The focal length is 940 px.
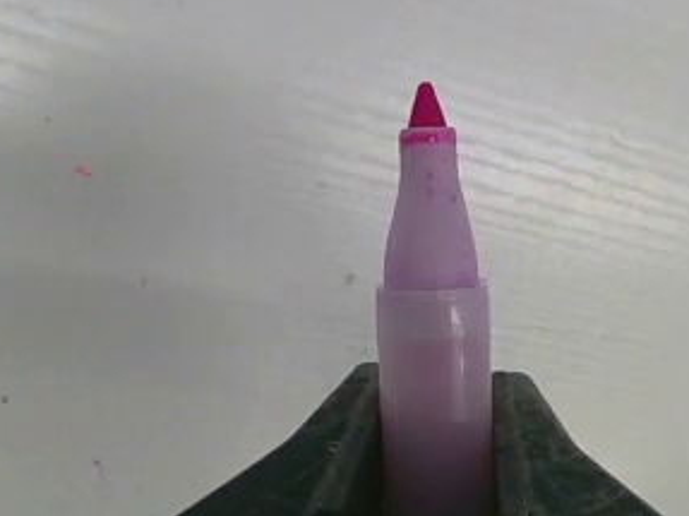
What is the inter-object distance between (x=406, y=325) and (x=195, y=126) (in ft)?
0.367

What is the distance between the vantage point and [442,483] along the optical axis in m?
0.109

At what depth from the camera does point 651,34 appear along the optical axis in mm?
235

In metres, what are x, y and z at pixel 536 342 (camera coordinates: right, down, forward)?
(0.049, 0.022, 0.237)

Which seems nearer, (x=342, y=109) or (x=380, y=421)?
(x=380, y=421)

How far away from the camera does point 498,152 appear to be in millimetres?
228

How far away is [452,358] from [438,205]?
1.8 cm

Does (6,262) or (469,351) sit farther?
(6,262)

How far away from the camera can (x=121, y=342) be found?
0.691 feet

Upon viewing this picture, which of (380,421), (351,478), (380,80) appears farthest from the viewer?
(380,80)

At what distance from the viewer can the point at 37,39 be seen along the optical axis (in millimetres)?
199

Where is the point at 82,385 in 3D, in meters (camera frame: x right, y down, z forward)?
(-0.055, 0.027, 0.210)

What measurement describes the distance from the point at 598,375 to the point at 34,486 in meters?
0.138

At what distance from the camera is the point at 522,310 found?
0.235 m

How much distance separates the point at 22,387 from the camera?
207 mm

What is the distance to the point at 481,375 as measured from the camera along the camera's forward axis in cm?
11.3

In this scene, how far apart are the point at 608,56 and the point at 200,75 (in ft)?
0.330

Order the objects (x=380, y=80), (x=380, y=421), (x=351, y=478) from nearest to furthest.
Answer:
(x=351, y=478)
(x=380, y=421)
(x=380, y=80)

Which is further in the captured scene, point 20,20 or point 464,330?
point 20,20

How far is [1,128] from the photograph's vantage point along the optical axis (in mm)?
199

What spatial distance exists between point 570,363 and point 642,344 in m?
0.022

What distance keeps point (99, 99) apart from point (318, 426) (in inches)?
4.51

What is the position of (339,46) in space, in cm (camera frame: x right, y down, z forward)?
(0.0, -4.7, 21.5)
